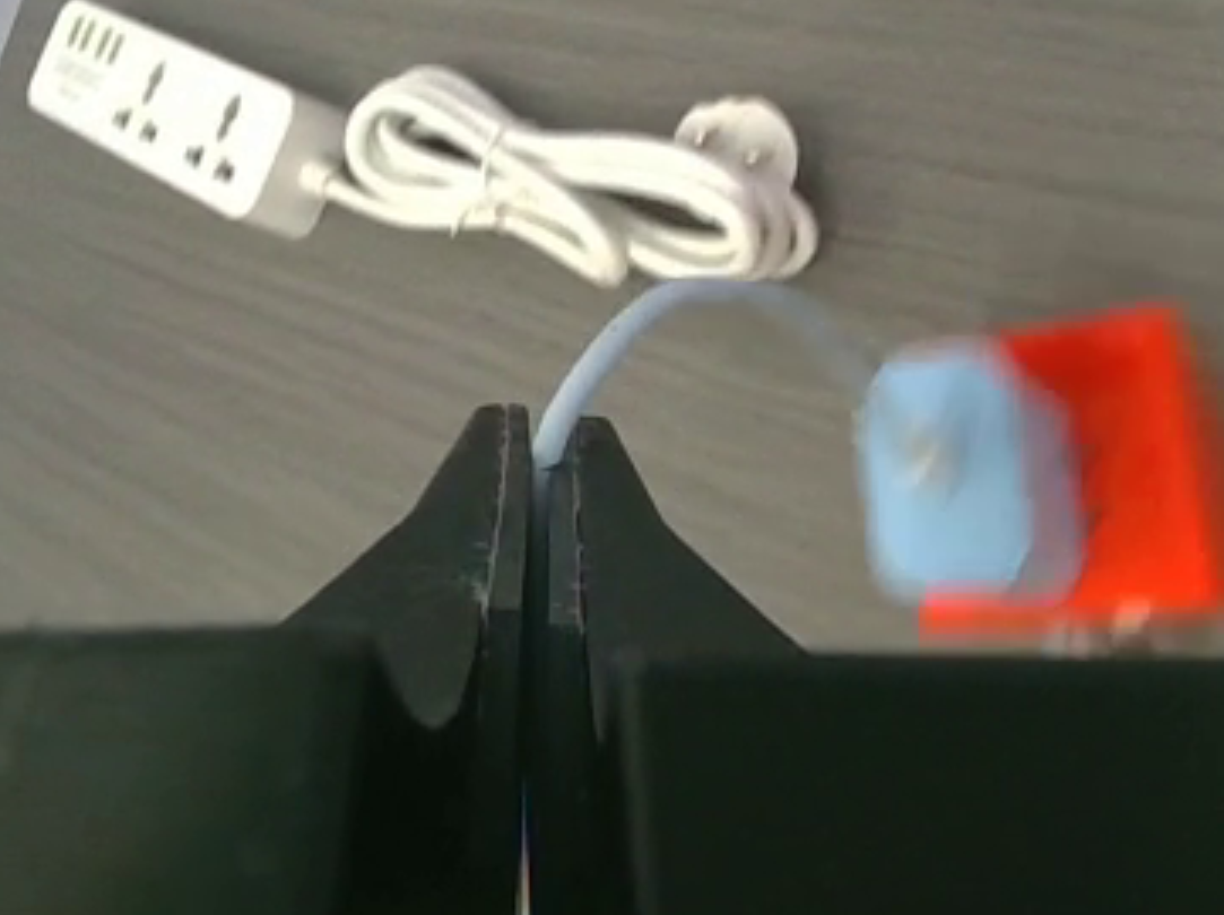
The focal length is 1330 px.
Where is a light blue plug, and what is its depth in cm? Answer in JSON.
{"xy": [968, 482], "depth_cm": 21.4}
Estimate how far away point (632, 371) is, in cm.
39.1
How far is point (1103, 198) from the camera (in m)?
0.327
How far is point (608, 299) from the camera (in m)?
0.401
